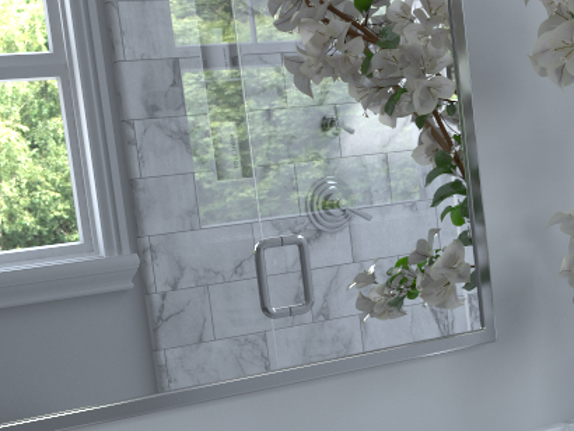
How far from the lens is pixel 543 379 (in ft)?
4.54

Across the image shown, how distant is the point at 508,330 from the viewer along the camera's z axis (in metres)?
1.36

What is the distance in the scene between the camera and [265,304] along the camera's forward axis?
121 centimetres

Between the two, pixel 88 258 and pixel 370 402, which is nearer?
pixel 88 258

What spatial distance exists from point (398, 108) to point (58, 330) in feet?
1.35

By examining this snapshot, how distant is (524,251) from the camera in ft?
4.51

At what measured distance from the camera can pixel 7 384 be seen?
110 cm

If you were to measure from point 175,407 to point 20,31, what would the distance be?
0.36 metres

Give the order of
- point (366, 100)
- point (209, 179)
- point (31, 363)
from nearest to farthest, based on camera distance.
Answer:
point (31, 363) → point (209, 179) → point (366, 100)

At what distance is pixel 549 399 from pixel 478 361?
0.36ft

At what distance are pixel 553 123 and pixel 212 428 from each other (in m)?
0.52

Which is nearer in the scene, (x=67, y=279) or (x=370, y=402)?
(x=67, y=279)

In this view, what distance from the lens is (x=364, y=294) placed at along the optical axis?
125cm

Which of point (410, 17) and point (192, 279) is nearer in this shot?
point (192, 279)

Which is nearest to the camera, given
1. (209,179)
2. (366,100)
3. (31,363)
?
(31,363)

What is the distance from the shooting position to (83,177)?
1.13 meters

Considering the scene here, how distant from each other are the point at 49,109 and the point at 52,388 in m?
0.24

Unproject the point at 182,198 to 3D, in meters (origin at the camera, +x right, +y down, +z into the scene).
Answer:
(-0.10, -0.02, 1.17)

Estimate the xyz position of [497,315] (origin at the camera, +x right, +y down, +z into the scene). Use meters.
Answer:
(0.23, 0.11, 1.36)

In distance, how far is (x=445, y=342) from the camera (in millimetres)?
1292

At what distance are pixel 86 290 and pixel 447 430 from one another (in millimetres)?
434

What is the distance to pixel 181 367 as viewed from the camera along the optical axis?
1167 mm

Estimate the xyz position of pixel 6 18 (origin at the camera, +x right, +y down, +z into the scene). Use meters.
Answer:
(-0.24, -0.17, 1.11)
